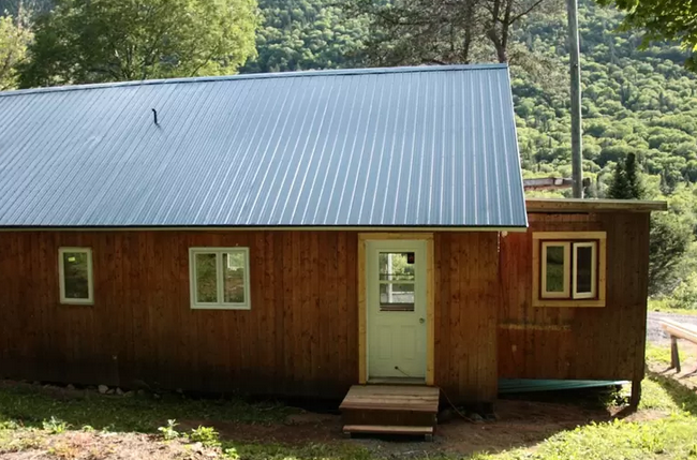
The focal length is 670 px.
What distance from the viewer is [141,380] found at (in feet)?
34.7

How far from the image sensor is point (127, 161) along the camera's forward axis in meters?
11.5

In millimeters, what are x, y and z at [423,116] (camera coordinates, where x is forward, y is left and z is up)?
(11707, -1294, 1974)

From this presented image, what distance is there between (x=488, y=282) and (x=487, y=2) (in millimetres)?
16099

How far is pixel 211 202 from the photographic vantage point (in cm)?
1019

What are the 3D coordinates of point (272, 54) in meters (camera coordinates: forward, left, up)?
(47.88, 5.40, 12.53)

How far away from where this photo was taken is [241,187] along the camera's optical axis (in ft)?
34.3

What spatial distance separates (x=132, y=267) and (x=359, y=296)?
3.66 meters

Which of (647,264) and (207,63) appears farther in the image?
(207,63)

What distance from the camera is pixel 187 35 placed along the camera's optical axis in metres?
31.1

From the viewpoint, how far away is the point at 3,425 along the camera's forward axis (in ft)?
25.2

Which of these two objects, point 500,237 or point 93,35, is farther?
point 93,35

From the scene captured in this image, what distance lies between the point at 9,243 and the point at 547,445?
8.76 meters

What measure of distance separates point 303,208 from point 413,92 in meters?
3.93

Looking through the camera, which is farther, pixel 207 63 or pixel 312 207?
pixel 207 63

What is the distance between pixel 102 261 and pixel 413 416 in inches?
216

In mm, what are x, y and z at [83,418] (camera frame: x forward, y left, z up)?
(8535, 3445, -2450)

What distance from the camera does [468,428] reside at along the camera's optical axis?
29.7 feet

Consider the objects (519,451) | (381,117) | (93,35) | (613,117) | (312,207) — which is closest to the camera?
(519,451)

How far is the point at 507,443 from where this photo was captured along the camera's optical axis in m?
8.28

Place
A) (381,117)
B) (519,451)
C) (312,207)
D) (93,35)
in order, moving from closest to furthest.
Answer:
(519,451), (312,207), (381,117), (93,35)

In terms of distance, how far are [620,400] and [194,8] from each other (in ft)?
87.1

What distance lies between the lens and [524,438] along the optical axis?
854cm
